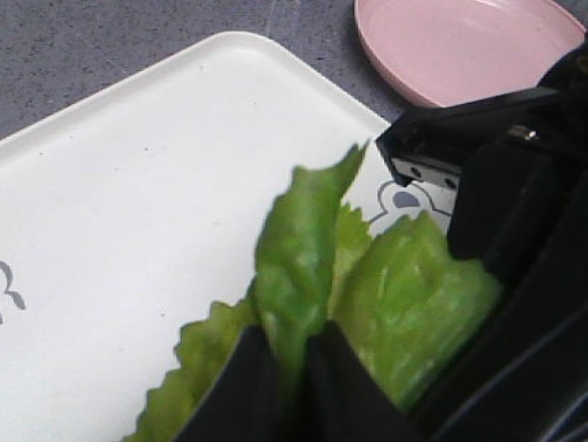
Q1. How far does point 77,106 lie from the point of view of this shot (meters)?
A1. 0.388 meters

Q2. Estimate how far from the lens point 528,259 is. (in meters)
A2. 0.145 meters

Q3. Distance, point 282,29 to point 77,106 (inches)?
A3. 6.9 inches

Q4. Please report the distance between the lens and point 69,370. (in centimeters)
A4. 30.4 centimeters

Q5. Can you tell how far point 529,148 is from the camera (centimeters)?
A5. 15.7 centimeters

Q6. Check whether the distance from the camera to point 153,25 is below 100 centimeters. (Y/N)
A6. Y

